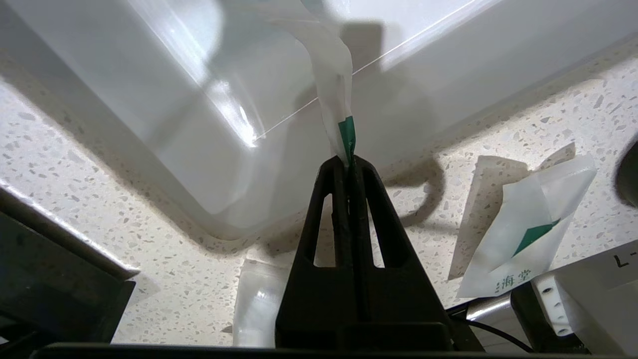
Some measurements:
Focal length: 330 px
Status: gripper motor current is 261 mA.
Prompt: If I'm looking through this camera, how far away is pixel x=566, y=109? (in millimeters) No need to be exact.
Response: 152

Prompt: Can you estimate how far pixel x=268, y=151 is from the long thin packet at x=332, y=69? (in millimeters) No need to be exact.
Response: 142

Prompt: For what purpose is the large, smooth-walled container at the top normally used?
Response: Holding or storing items.

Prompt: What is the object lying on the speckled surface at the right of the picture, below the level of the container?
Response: It is a pale, translucent packet with a green mark and green printed characters.

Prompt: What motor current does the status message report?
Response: The reported motor current is 261 mA.

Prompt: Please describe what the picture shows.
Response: A black gripper holds a pale packet with a green end over a whitish container, while other pale packets lie on a speckled surface nearby.

